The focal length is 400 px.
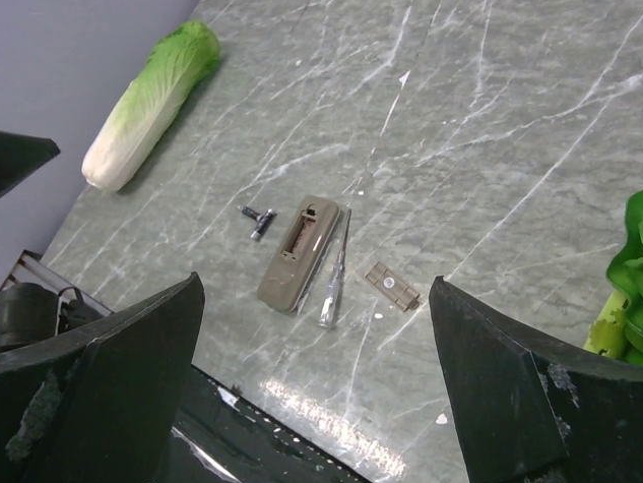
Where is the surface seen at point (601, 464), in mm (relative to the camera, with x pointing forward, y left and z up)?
(60, -43, -34)

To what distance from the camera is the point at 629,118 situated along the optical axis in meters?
0.362

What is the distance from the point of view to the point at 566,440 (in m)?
0.064

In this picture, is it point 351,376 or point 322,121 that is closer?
point 351,376

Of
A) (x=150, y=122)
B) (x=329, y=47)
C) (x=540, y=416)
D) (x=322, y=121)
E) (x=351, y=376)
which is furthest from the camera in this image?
(x=150, y=122)

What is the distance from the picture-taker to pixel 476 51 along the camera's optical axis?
18.16 inches

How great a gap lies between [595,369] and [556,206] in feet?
1.124

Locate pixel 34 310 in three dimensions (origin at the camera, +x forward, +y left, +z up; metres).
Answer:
(0.425, 0.305, -0.073)

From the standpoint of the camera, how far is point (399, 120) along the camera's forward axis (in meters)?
0.470

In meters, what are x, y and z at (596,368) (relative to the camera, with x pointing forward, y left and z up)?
(0.068, -0.048, -0.022)

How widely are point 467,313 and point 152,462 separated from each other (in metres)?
0.097

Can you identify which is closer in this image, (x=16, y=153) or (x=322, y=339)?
(x=16, y=153)

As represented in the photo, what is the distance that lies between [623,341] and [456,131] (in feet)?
0.877

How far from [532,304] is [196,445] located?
1.183 ft

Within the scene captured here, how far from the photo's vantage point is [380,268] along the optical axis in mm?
408

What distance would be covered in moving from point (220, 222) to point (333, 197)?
0.531 ft

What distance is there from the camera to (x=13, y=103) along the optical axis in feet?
2.053

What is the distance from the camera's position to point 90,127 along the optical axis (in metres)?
0.720

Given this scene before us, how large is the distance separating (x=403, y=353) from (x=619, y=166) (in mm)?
257

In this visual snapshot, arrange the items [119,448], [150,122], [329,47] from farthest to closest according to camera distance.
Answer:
1. [150,122]
2. [329,47]
3. [119,448]

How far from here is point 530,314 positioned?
1.104 ft

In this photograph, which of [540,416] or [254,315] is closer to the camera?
[540,416]

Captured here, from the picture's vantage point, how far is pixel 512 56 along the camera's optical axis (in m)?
0.439
